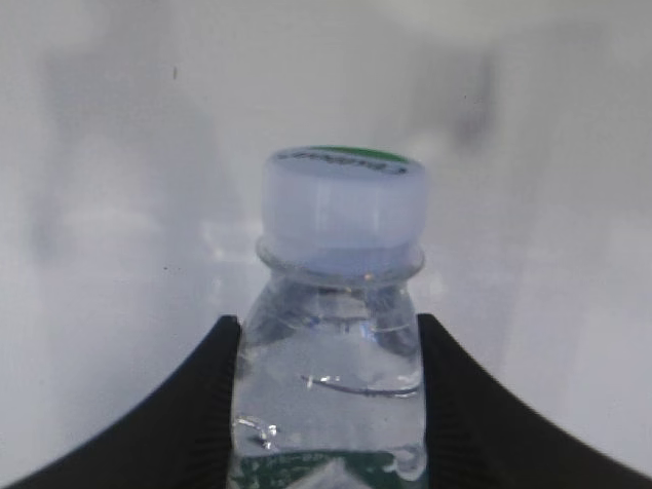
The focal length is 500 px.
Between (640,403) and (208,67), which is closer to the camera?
(208,67)

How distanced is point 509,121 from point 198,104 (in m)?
0.11

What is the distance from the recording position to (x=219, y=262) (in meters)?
0.19

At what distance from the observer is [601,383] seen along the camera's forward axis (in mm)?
208

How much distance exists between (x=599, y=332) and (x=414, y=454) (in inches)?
5.31

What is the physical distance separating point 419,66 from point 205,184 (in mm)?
87

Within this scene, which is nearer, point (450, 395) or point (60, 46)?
point (450, 395)

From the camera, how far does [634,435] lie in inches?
8.45

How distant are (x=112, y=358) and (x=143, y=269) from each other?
0.132ft

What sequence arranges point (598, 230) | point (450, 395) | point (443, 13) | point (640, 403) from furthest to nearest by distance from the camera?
point (640, 403), point (598, 230), point (443, 13), point (450, 395)

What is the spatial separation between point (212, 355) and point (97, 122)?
0.12 metres

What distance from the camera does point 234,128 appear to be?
0.587 ft

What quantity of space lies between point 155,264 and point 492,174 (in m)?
0.13

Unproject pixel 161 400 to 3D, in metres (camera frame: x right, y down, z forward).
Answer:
(-0.026, 0.025, 0.083)

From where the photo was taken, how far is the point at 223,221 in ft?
0.62

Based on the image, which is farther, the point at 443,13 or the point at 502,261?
the point at 502,261

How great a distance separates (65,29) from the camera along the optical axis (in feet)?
0.55

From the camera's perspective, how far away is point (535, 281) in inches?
7.71

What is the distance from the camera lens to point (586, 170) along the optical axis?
183 mm

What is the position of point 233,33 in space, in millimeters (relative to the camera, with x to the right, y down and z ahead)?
(-31, -72, 170)

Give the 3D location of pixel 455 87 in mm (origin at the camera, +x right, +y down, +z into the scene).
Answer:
(45, -55, 175)

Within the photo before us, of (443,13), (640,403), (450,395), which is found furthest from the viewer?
(640,403)

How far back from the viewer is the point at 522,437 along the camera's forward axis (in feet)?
0.23
